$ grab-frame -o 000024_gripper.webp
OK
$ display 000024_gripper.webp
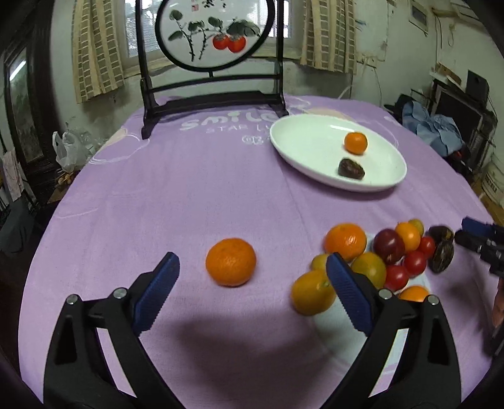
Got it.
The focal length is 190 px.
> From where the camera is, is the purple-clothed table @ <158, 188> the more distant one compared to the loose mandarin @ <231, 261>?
Yes.
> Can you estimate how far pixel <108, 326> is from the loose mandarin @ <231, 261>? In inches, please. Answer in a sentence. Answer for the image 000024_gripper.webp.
The estimated distance from pixel <108, 326> to the loose mandarin @ <231, 261> is 4.3 inches.
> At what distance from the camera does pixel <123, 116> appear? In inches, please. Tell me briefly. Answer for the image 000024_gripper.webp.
Pixel <123, 116> has a depth from the camera of 36.0 inches.
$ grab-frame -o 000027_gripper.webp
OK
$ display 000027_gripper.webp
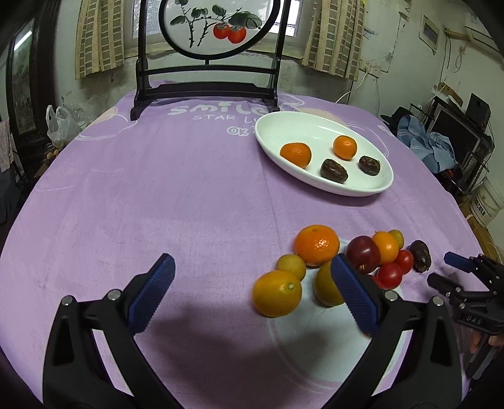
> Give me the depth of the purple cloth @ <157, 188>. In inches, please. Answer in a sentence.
From the look of it, the purple cloth @ <157, 188> is 8.5 inches from the camera.
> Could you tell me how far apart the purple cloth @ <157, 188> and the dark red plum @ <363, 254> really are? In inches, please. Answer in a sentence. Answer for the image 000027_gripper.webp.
The purple cloth @ <157, 188> and the dark red plum @ <363, 254> are 9.3 inches apart.
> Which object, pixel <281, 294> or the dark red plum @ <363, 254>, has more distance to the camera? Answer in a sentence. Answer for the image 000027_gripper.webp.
In terms of distance to the camera, between pixel <281, 294> and the dark red plum @ <363, 254> the larger belongs to the dark red plum @ <363, 254>.
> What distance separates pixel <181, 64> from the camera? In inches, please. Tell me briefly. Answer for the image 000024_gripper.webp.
Pixel <181, 64> sits 14.7 inches from the camera.
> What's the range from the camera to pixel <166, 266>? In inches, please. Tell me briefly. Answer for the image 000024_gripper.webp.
The depth of pixel <166, 266> is 3.6 inches.
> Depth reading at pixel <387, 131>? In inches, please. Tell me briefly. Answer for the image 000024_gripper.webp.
The image puts pixel <387, 131> at a depth of 15.8 inches.
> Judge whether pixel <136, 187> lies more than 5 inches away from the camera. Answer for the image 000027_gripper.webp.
Yes.
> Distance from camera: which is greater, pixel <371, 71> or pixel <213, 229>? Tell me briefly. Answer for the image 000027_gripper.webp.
For pixel <371, 71> versus pixel <213, 229>, the deeper object is pixel <371, 71>.
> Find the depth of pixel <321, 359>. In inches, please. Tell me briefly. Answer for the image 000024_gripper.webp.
The distance between the lens and pixel <321, 359> is 4.2 inches.
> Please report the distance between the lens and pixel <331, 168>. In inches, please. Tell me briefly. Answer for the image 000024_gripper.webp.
Pixel <331, 168> appears at a camera distance of 11.2 inches.
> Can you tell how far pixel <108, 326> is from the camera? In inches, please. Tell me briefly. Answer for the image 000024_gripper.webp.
Pixel <108, 326> appears at a camera distance of 1.7 inches.
